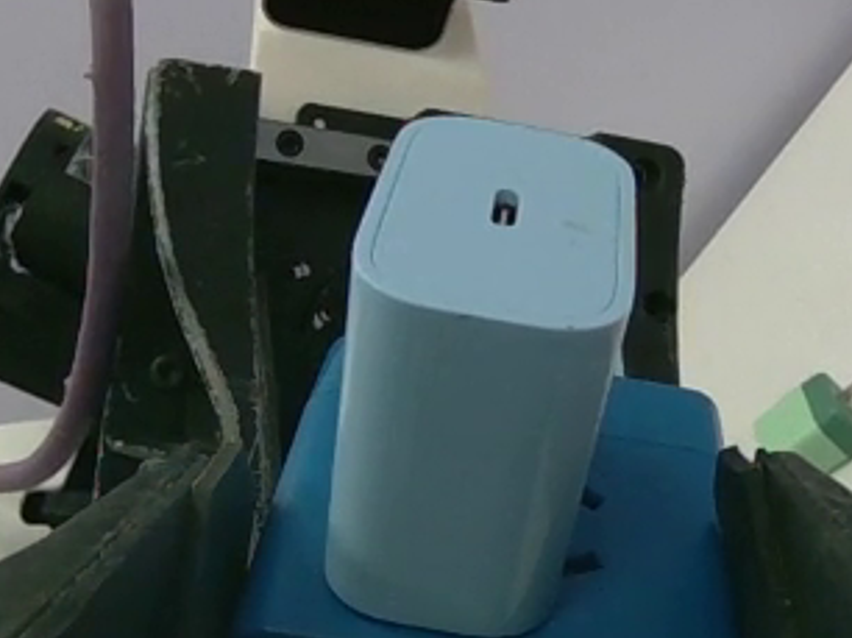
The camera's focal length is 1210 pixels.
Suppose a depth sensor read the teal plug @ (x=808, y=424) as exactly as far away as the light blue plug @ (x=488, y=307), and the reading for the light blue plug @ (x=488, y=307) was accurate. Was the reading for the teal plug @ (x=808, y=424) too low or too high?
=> too low
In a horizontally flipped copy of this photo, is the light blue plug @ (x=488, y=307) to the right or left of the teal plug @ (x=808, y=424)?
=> right
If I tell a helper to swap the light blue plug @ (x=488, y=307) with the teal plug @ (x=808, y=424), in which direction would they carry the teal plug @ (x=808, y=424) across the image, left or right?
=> left
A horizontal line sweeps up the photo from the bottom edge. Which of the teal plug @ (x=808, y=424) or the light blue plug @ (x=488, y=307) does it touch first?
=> the teal plug
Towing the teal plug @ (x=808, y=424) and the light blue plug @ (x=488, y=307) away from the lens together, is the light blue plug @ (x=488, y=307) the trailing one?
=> yes
